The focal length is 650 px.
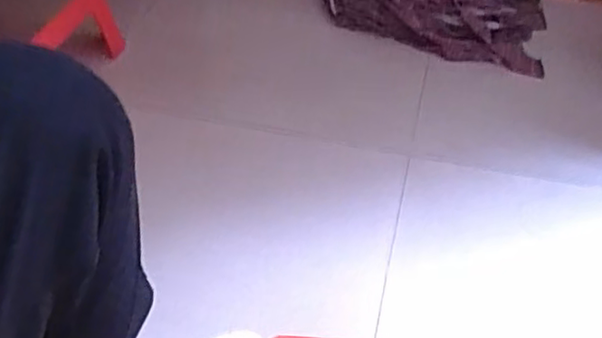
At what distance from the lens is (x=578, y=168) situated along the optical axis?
3.099 ft

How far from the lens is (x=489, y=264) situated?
2.738 ft

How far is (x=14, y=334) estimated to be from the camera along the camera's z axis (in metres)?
0.35

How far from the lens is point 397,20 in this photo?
1115mm

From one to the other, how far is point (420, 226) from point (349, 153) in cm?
15.6

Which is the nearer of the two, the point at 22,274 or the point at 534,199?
the point at 22,274

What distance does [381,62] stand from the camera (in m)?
1.11

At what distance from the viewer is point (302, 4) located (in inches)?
47.44

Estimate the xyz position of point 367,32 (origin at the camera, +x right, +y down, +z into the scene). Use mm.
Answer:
(119, -244, 1149)

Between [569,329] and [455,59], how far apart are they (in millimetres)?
506

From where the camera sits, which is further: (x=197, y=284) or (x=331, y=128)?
(x=331, y=128)

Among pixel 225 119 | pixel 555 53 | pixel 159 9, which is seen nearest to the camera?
pixel 225 119

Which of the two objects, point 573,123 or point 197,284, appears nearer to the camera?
point 197,284

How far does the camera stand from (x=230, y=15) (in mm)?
1245

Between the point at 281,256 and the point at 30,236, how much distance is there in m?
0.51

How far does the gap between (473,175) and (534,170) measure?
0.11 meters

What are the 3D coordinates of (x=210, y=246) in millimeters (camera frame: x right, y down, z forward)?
(-116, 100, 848)

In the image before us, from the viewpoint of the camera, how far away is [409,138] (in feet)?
3.04

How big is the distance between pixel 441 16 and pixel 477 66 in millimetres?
106

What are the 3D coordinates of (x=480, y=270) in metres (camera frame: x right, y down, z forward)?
(0.235, 0.133, 0.831)

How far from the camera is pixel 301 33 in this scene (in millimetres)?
1201

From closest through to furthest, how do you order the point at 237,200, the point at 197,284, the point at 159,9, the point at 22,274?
the point at 22,274, the point at 197,284, the point at 237,200, the point at 159,9

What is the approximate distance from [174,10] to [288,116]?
39.2 centimetres
